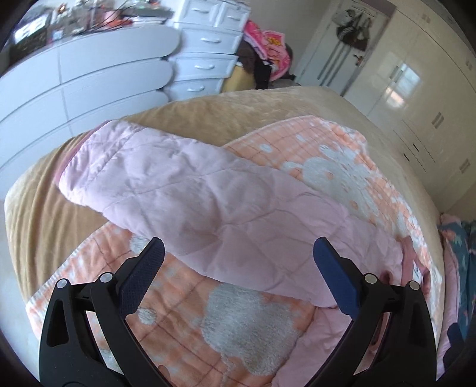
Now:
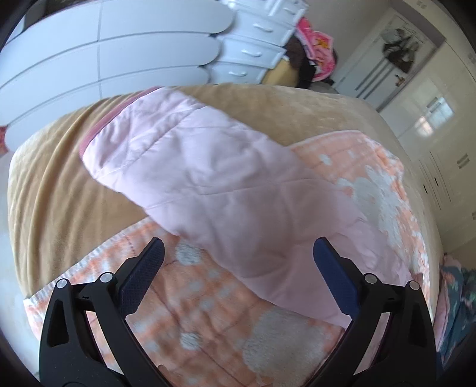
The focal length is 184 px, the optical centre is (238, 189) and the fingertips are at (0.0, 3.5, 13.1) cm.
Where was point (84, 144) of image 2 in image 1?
[58, 176]
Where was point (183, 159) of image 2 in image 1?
[124, 172]
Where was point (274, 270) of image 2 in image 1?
[203, 247]
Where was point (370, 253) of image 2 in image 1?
[321, 222]
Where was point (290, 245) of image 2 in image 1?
[218, 225]
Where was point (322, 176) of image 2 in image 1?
[262, 163]
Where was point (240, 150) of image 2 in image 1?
[170, 156]
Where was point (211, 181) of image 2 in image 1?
[144, 183]
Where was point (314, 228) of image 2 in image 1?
[245, 208]
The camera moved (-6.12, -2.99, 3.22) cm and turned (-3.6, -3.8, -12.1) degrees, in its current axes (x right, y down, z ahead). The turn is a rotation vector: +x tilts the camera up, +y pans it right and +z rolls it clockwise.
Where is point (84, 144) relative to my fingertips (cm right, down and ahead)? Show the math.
In image 1: (58, 176)
Lens distortion: too large to triangulate
Estimated depth ≈ 13.8 cm
Right of the camera ≈ -16.2 cm
Down from the camera ≈ -4.8 cm
From the fingertips = (right, down, depth) - fingertips = (-16.2, -4.8, 13.8) - (0.0, 3.5, 13.1) = (-16.2, -8.3, 0.7) cm
Between the fingers? no
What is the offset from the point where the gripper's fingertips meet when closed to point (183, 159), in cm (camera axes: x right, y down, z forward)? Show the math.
In image 1: (124, 172)
Lens distortion: too large to triangulate
Estimated depth ≈ 15.1 cm
Right of the camera ≈ -4.7 cm
Down from the camera ≈ -2.6 cm
From the fingertips = (right, down, depth) - fingertips = (-4.7, -2.6, 15.1) - (0.0, 3.5, 13.1) = (-4.7, -6.1, 2.0) cm
Between the fingers? no
